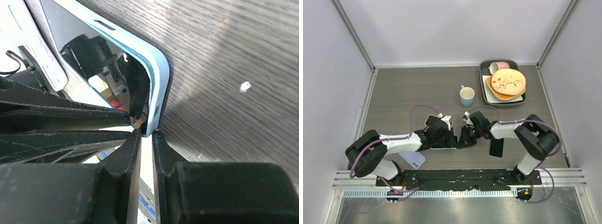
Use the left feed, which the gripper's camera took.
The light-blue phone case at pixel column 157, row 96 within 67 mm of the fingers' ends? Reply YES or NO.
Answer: YES
